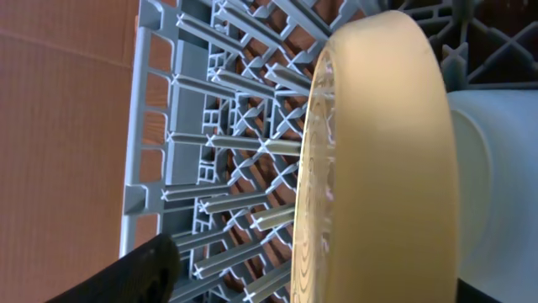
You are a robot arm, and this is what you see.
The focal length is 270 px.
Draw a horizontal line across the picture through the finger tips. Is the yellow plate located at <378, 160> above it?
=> Yes.
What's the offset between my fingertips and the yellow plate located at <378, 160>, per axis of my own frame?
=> Right: 28 mm, up: 40 mm, back: 9 mm.
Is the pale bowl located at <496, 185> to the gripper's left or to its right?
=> Right.
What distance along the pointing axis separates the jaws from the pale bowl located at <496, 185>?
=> Around 6 mm.
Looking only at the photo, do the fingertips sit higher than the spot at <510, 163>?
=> No.
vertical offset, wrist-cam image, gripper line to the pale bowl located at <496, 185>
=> Up: 22 mm.
